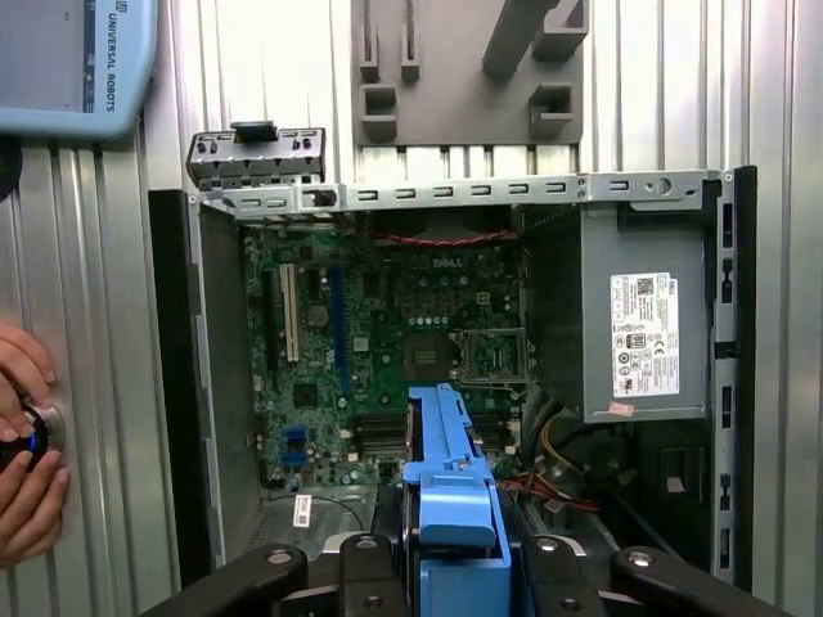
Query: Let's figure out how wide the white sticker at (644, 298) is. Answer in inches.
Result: 1.6in
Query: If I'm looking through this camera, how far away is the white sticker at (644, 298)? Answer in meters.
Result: 0.317m
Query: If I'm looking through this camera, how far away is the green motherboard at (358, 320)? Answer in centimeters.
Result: 45.6cm
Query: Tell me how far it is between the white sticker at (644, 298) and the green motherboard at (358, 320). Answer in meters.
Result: 0.239m
